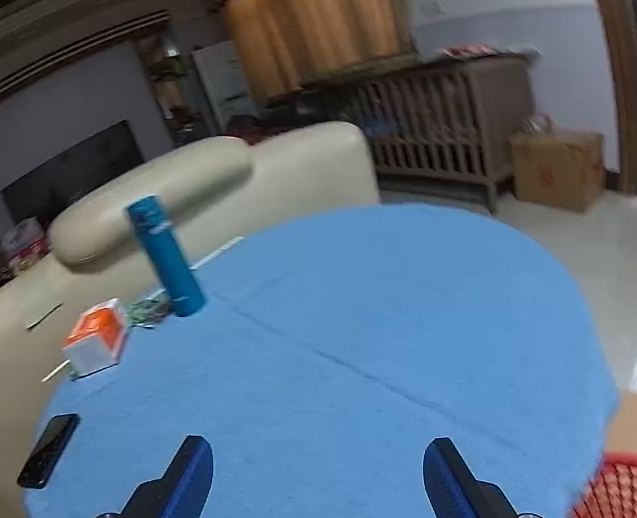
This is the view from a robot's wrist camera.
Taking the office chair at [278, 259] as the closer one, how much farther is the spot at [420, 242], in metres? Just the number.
can't see any office chair
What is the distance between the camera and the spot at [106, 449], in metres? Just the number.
0.438
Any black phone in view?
yes
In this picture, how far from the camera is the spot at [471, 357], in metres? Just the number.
0.406
